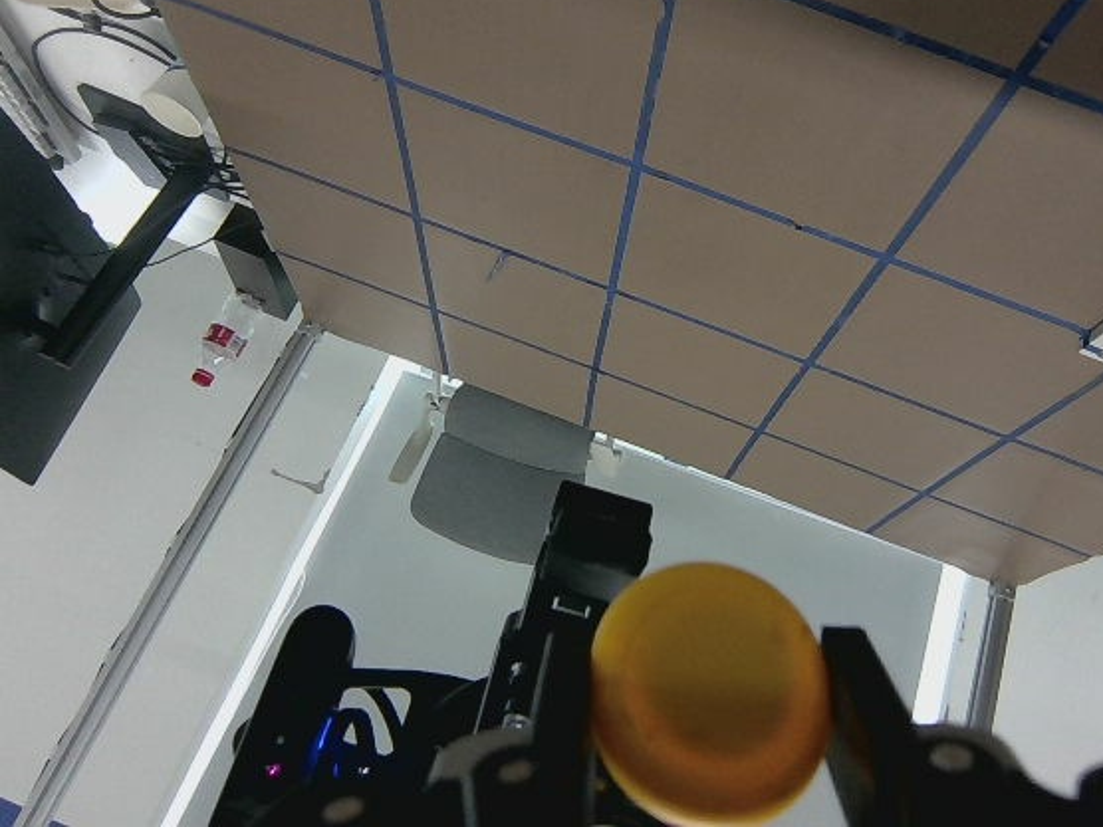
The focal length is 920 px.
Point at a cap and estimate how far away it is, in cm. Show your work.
Pixel: (707, 689)
Opposite edges: (594, 694), (828, 694)
Span in pixels = 828 − 594 = 234 px
Physical span ≈ 3.5 cm
Distance from the camera = focal length × physical span / span in pixels = 920 × 3.5 / 234 = 13.8 cm
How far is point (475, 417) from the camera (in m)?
2.384
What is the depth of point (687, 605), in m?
0.145
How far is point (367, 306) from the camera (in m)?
1.351
